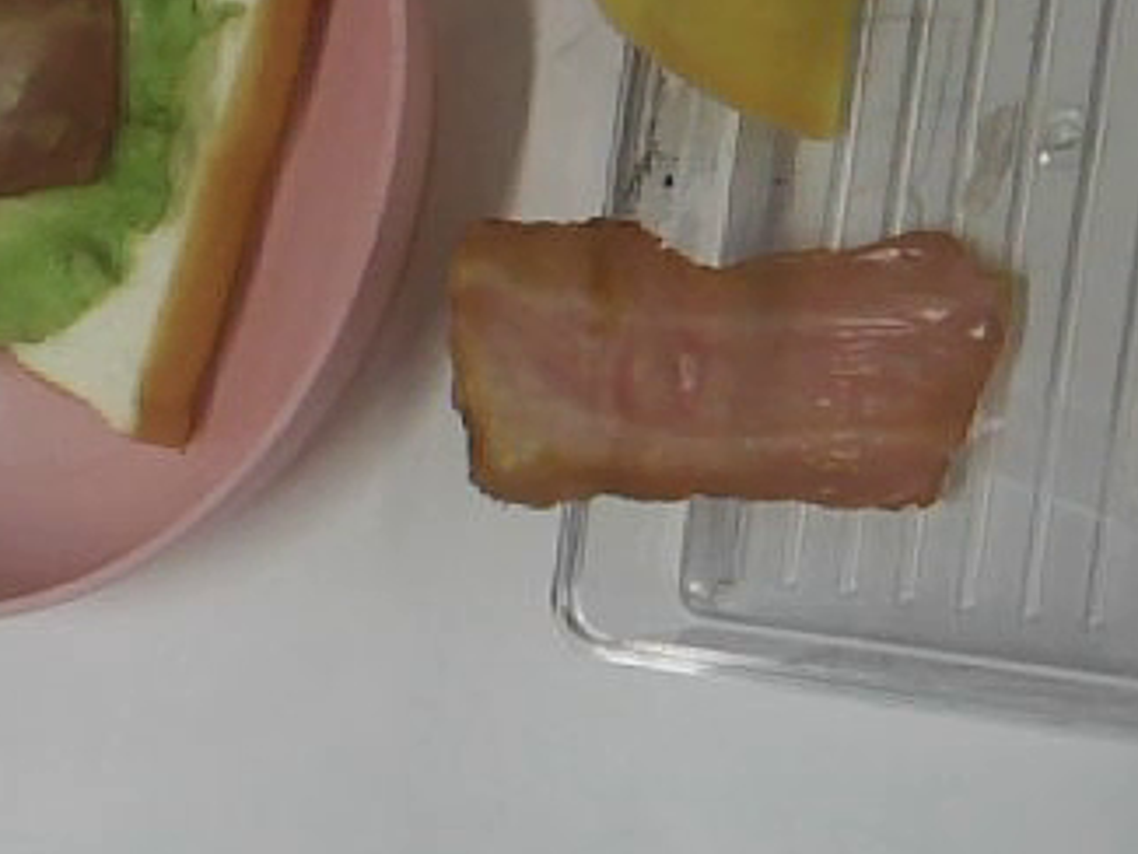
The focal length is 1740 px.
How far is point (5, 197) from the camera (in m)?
0.35
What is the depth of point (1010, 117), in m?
0.31
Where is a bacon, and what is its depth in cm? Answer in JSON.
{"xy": [621, 372], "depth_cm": 28.5}
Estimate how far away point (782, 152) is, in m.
0.32
